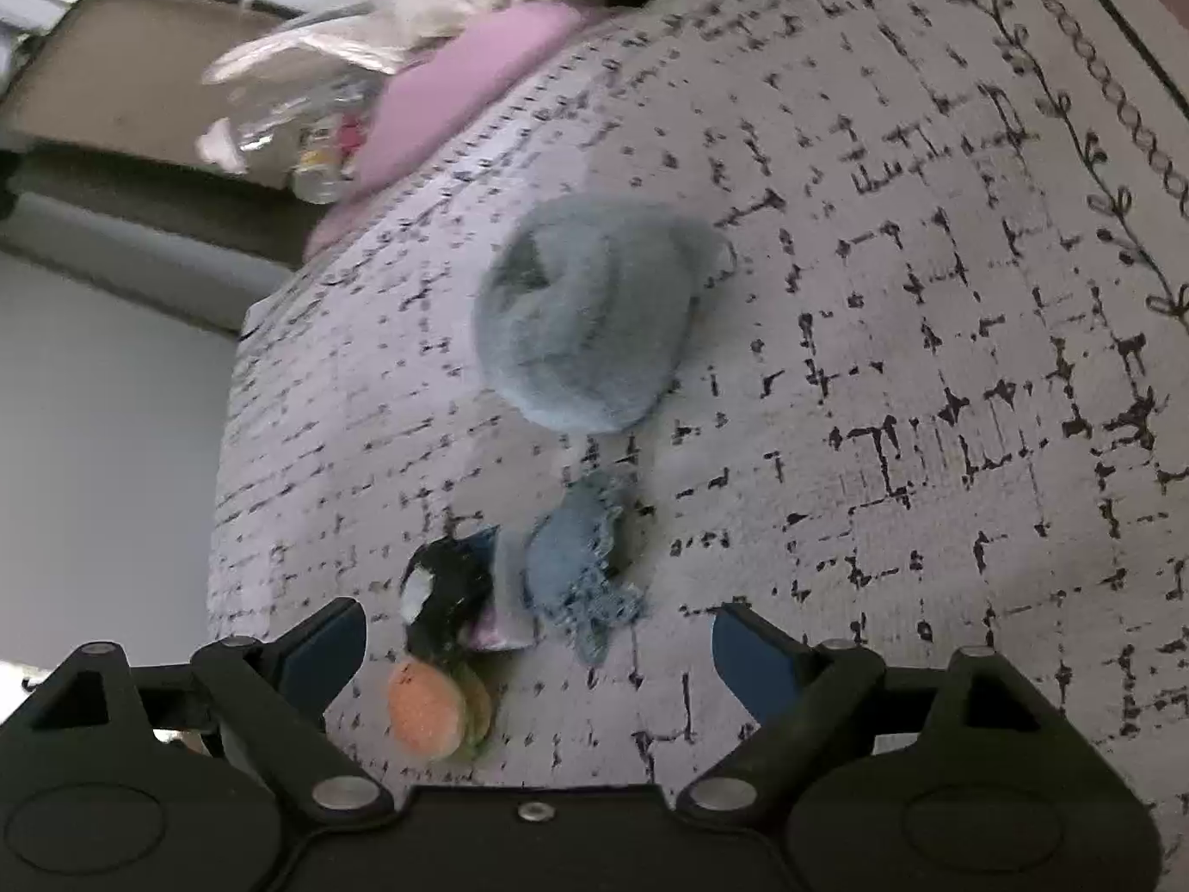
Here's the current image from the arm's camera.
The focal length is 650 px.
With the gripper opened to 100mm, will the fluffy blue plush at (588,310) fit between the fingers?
Yes.
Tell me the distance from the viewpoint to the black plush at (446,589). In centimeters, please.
24.7
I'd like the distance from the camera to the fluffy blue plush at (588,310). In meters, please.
0.196
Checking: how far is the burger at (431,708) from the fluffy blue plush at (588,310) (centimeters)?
17.0
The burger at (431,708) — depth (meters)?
0.250
